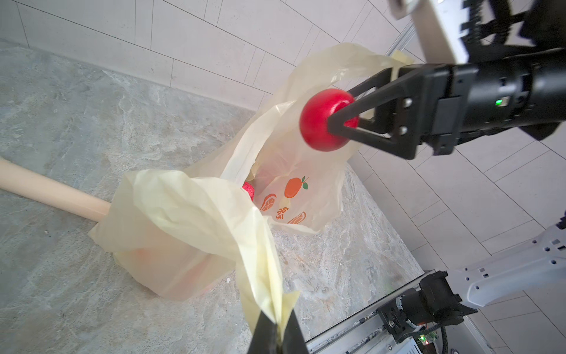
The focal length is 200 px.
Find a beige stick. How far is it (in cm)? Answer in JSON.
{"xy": [56, 198], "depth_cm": 28.8}
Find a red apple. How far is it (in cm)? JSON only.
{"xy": [331, 100], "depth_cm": 20.3}
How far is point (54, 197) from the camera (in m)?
0.29
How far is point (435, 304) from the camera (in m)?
0.43
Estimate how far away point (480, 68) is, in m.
0.16
